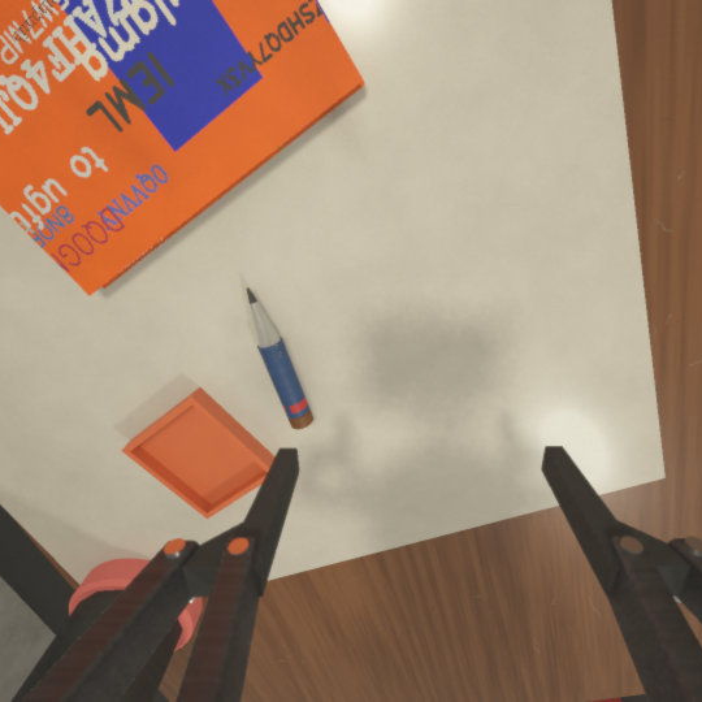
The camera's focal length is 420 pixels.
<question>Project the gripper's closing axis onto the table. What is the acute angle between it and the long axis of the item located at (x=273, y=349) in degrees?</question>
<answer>76</answer>
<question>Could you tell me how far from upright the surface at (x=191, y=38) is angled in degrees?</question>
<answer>90</answer>
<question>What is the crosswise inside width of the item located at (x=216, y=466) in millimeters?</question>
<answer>55</answer>
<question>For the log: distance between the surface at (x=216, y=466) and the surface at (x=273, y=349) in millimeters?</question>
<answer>100</answer>
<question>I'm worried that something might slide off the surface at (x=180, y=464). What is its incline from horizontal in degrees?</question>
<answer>0</answer>
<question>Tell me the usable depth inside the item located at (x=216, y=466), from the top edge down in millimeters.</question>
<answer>8</answer>
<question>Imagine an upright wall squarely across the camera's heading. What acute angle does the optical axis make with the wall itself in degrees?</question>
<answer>25</answer>
